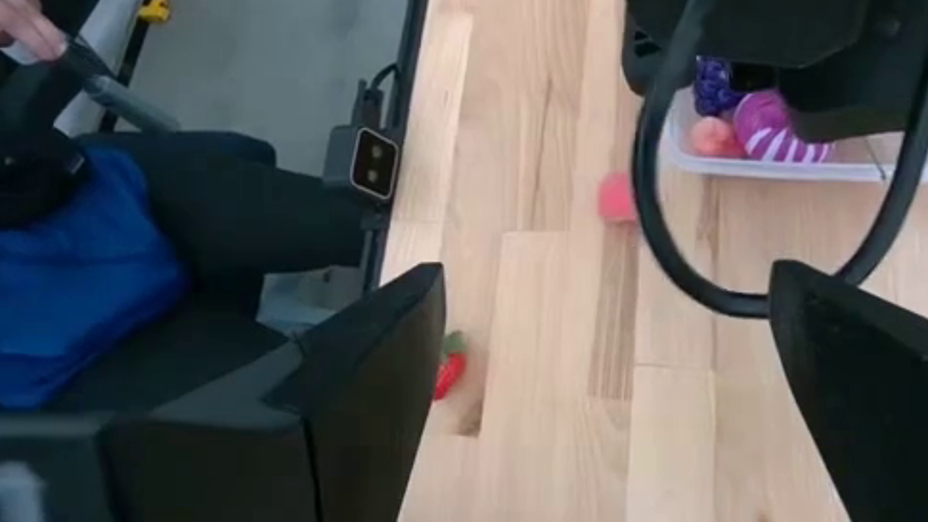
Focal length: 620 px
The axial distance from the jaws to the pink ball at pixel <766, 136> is 220mm.
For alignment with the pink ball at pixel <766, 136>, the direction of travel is right.
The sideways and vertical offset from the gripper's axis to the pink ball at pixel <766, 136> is 106mm to the right and 38mm down.
